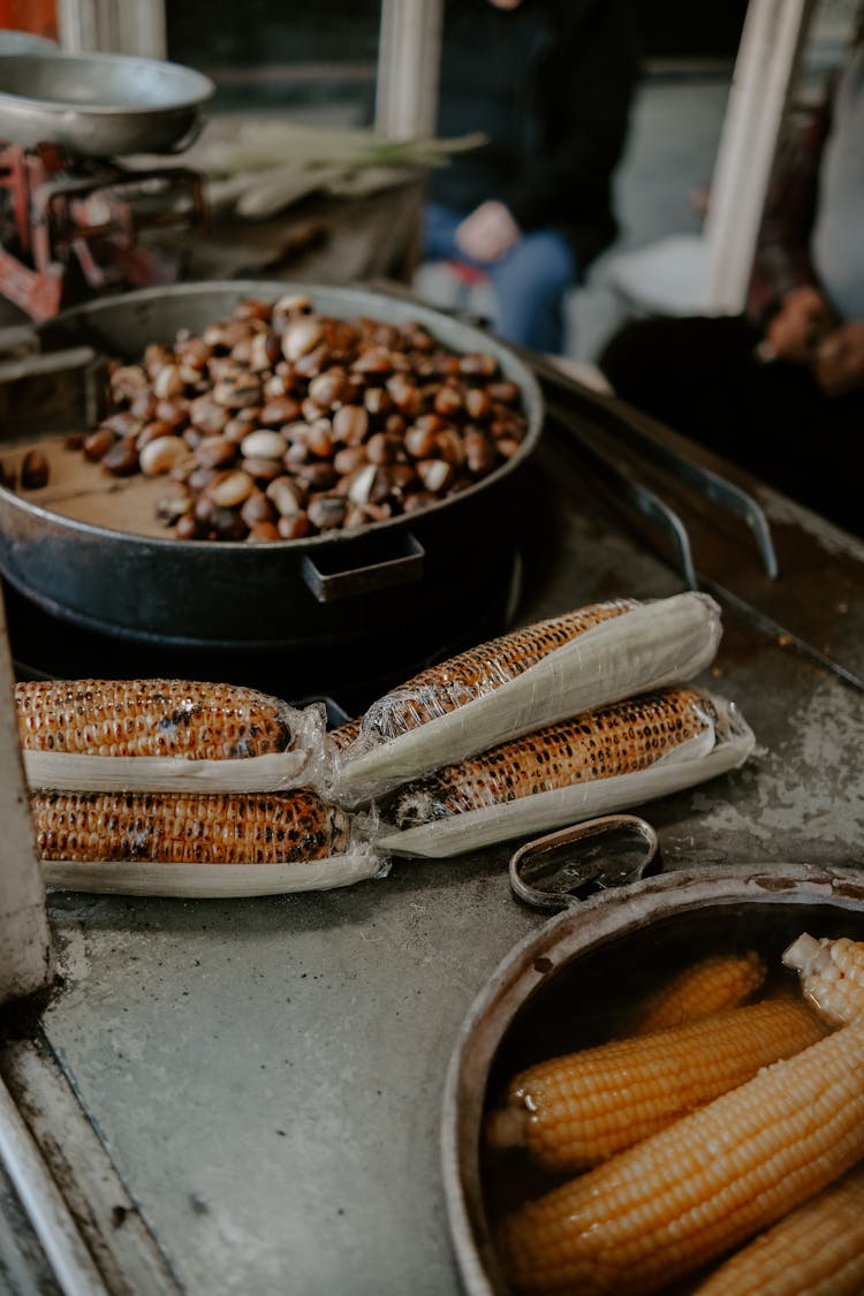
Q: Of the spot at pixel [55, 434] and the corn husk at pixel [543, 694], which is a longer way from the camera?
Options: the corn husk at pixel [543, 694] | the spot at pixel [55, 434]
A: the spot at pixel [55, 434]
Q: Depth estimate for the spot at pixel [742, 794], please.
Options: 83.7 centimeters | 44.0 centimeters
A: 83.7 centimeters
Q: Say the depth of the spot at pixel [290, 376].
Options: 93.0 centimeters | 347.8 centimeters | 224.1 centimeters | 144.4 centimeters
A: 93.0 centimeters
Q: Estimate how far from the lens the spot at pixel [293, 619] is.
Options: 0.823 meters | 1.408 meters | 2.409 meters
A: 0.823 meters
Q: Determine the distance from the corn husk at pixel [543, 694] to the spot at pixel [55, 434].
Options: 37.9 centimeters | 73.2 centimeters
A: 37.9 centimeters
